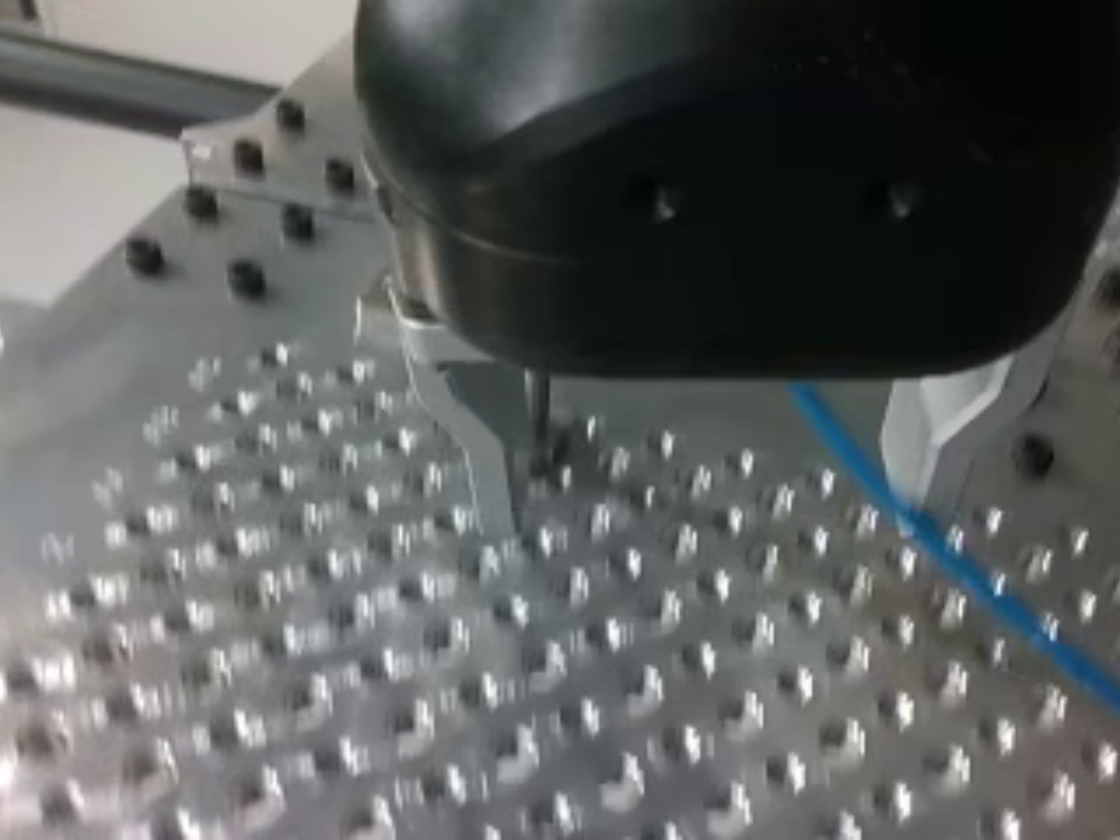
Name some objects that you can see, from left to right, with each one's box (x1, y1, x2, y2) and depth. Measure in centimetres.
1. black bolt: [105, 690, 140, 724], 20.0 cm
2. black bolt: [122, 238, 164, 276], 29.3 cm
3. black bolt: [182, 186, 220, 220], 31.5 cm
4. black bolt: [228, 259, 270, 301], 29.1 cm
5. black bolt: [231, 136, 266, 175], 33.6 cm
6. black bolt: [276, 98, 308, 133], 35.9 cm
7. black bolt: [280, 203, 315, 242], 31.5 cm
8. black bolt: [312, 746, 343, 777], 19.5 cm
9. black bolt: [326, 158, 357, 192], 33.4 cm
10. black bolt: [1012, 434, 1057, 480], 27.0 cm

